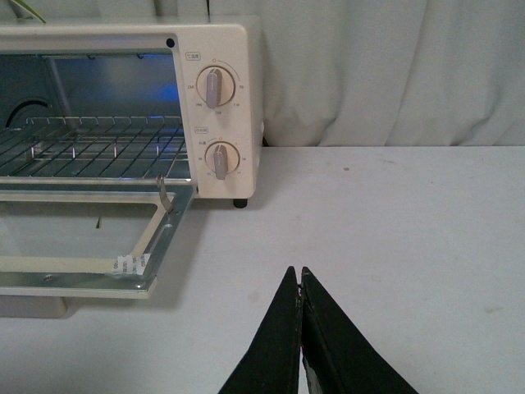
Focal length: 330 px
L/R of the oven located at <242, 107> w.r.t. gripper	left
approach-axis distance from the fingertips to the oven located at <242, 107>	24.4 cm
